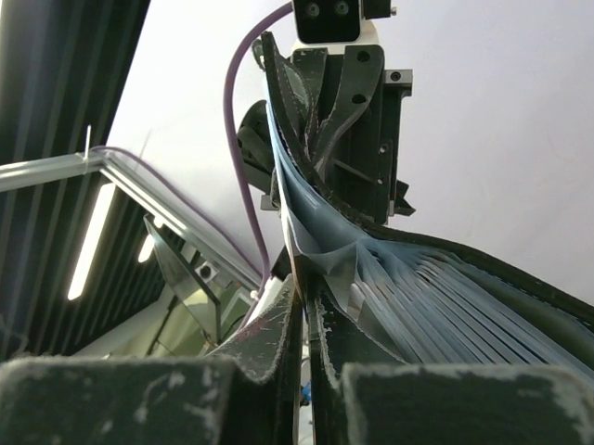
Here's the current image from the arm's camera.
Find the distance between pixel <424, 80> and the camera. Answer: about 58 centimetres
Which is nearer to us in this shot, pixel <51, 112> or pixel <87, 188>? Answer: pixel <51, 112>
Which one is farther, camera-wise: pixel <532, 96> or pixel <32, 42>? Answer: pixel <32, 42>
